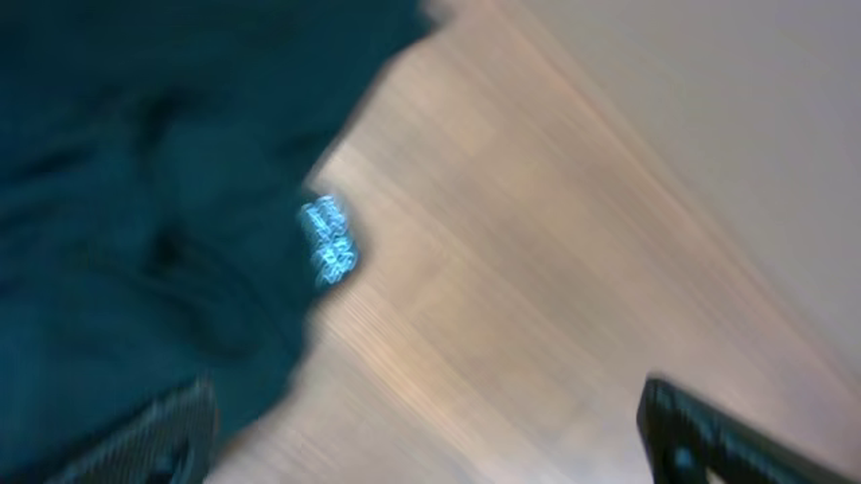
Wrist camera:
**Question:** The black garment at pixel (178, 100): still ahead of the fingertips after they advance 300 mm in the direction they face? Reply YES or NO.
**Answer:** NO

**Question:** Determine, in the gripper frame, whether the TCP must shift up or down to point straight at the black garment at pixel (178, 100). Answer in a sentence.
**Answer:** Move the gripper up.

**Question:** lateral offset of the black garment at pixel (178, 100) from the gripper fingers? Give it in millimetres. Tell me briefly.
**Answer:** Something like 158 mm to the left.

